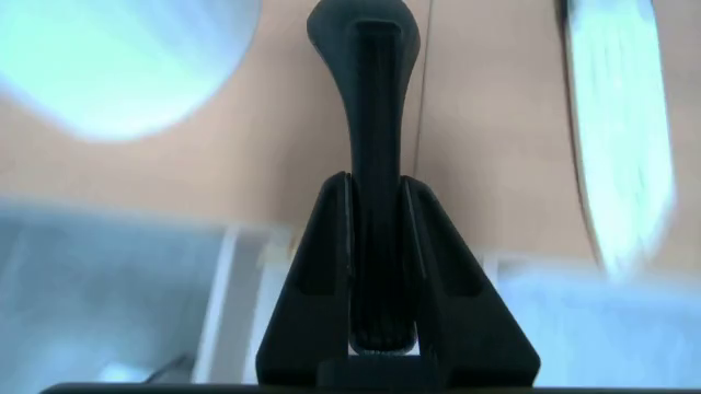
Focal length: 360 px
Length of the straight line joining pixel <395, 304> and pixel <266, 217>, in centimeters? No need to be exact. I'd say 9 cm.
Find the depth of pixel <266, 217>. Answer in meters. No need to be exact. 0.18 m from the camera.
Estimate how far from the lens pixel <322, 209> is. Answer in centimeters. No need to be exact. 10 cm or so.
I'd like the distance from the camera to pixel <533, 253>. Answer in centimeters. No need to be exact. Roughly 16 cm.
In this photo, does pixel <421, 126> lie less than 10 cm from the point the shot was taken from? nope
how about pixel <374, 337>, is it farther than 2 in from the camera yep
